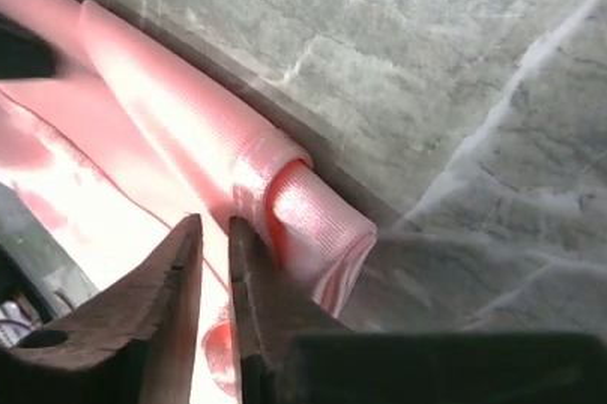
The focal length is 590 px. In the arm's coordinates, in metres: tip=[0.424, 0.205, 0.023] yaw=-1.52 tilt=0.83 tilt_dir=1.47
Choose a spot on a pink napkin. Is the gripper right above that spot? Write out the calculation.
Pink napkin: at (149, 123)
Spot straight below the gripper: (221, 226)
Error right in the picture ~ -0.020 m
Error up in the picture ~ 0.024 m
Picture right, in the arm's axes = (cos(yaw), sin(yaw)) = (cos(-1.52), sin(-1.52)) = (0.051, -0.999)
Picture up, in the arm's axes = (-sin(yaw), cos(yaw)) = (0.999, 0.051)
Move = error right * picture right + error up * picture up = -0.020 * (0.051, -0.999) + 0.024 * (0.999, 0.051) = (0.023, 0.021) m
New position = tip + move = (0.424, 0.205) + (0.023, 0.021) = (0.447, 0.226) m
Distance to move = sqrt(0.023**2 + 0.021**2) = 0.031 m
Lined up (within 0.02 m)? 0.031 >= 0.02, so no
